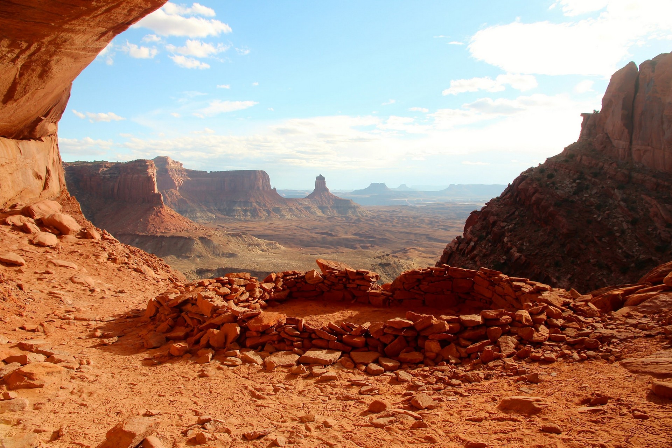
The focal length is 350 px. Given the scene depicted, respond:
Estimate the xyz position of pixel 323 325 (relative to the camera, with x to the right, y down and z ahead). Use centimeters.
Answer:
(-33, 271, 945)

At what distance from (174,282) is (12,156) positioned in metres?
8.40

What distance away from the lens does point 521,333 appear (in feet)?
24.7

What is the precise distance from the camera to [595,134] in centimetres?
3378

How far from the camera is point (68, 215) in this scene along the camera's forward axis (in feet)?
52.7

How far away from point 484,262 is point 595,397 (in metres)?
24.7

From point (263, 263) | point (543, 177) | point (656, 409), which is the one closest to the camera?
point (656, 409)

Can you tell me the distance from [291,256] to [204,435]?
222 ft

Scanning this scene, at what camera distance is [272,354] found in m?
8.10

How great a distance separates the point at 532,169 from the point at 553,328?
104ft

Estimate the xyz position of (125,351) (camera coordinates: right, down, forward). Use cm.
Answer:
(-513, 310, 864)

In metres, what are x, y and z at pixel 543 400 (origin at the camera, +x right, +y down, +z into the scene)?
(3.05, 2.60, 5.20)

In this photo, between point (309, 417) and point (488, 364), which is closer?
point (309, 417)

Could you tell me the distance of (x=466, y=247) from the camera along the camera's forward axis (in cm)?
3081

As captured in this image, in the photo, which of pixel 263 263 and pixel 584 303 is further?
pixel 263 263

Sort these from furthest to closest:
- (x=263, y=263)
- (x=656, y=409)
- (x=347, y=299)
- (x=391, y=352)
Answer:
(x=263, y=263), (x=347, y=299), (x=391, y=352), (x=656, y=409)

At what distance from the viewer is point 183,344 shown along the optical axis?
8.52 m

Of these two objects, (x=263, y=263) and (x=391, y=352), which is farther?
(x=263, y=263)

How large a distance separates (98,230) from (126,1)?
13.6 metres

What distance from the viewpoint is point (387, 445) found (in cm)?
458

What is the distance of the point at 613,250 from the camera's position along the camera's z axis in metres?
24.7

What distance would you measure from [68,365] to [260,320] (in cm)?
387

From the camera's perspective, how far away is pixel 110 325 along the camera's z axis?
1020 centimetres
